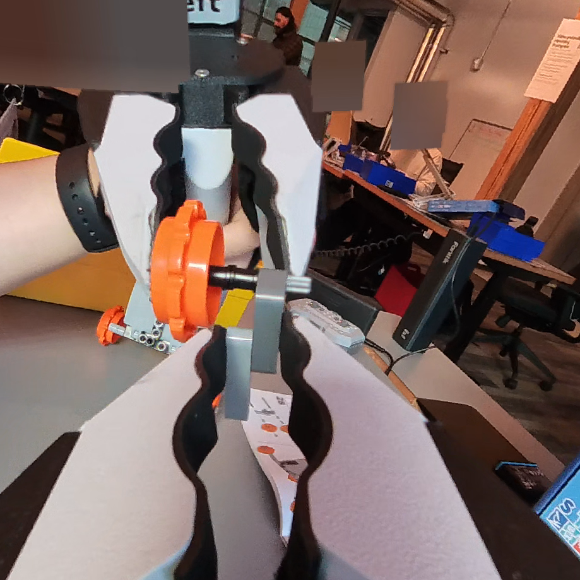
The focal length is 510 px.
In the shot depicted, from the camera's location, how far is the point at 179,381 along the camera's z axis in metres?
0.105

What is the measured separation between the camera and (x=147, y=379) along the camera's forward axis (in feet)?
0.344

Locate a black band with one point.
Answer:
[81,199]

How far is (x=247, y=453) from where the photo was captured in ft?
1.313

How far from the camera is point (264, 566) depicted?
0.981 feet

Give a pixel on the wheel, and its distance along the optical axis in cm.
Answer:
(186,271), 13.4 cm

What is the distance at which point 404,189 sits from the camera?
10.032ft

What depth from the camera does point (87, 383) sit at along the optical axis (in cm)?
40.4

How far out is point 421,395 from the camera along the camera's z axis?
638 mm

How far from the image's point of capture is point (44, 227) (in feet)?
1.022
